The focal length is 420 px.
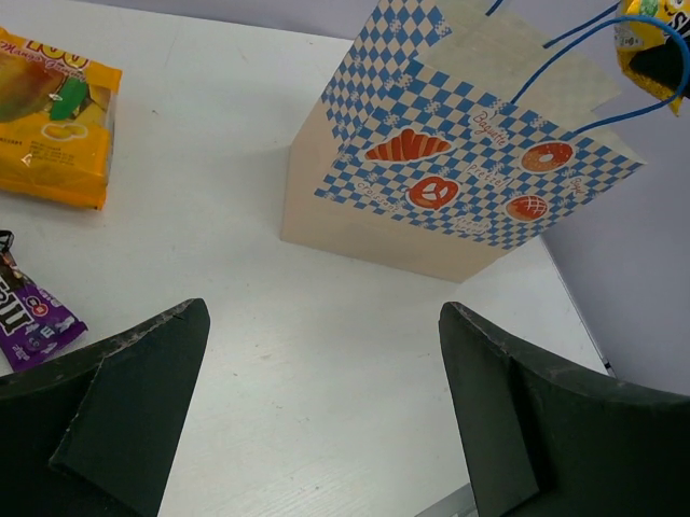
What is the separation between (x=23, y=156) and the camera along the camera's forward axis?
0.354 meters

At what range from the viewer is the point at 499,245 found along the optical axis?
0.529m

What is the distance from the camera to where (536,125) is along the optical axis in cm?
35.8

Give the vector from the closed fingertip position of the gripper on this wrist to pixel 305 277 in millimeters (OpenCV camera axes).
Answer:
(-32, 1, 364)

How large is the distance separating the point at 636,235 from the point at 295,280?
0.558m

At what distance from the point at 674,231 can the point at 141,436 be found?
770 millimetres

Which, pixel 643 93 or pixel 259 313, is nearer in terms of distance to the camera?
pixel 259 313

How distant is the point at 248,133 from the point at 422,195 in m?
0.261

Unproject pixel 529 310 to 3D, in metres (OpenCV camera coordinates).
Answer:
(0.305, 0.076, 0.666)

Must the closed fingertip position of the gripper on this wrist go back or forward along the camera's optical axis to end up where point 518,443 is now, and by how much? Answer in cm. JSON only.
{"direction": "back", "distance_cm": 6.6}

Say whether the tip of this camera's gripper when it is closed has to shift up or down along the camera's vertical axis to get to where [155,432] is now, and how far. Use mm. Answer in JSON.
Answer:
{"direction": "down", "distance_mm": 27}

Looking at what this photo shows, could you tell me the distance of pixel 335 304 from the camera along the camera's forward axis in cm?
51.8

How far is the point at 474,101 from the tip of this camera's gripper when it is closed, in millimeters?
260

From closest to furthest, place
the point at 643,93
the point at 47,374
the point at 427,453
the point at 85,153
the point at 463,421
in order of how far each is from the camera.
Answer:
the point at 47,374, the point at 463,421, the point at 85,153, the point at 427,453, the point at 643,93

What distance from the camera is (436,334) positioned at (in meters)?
0.566

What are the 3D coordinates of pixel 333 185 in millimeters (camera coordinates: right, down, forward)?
(-3, -77, 423)

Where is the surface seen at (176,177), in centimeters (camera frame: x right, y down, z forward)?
(-18.6, -9.9, 49.0)

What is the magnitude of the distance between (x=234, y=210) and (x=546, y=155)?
339 millimetres

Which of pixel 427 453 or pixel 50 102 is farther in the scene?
pixel 427 453

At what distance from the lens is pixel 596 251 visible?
0.727m

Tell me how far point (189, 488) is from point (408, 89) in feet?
1.272

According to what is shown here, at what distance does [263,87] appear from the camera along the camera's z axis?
1.975ft

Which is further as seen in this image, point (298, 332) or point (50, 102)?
point (298, 332)

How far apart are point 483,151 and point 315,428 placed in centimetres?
32.5

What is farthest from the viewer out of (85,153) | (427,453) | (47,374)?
(427,453)

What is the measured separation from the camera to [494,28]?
0.410 m

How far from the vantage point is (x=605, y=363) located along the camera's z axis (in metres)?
0.718
